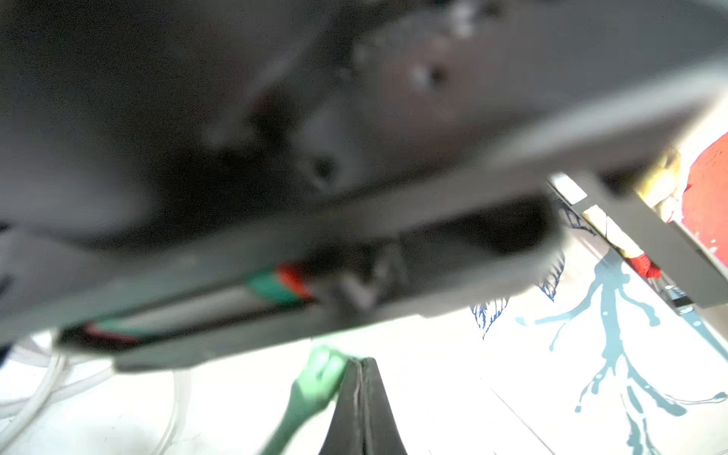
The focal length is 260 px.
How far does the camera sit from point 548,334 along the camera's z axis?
1.770ft

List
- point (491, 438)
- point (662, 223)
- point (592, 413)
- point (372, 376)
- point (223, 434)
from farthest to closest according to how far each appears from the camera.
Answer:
point (592, 413) → point (491, 438) → point (662, 223) → point (223, 434) → point (372, 376)

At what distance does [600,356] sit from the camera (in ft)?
1.701

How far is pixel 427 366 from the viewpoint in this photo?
446 mm

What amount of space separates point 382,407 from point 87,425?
0.211 meters

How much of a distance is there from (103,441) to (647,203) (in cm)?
57.8

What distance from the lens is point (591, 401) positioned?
540 millimetres

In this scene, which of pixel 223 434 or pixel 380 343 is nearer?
pixel 223 434

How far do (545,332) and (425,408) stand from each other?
1.117 feet

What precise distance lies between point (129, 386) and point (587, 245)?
0.673m

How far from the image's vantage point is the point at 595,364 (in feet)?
1.720

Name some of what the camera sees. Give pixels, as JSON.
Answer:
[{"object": "green cable", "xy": [315, 384]}]

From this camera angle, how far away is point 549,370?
0.552 meters

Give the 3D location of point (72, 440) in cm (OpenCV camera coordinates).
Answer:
(-17.3, 12.1, 15.2)

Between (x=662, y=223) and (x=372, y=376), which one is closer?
(x=372, y=376)

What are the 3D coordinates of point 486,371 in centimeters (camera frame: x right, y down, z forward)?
(28.5, 31.9, 58.7)

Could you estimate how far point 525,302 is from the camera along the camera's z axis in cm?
54.0

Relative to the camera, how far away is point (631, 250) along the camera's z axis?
1.084 ft
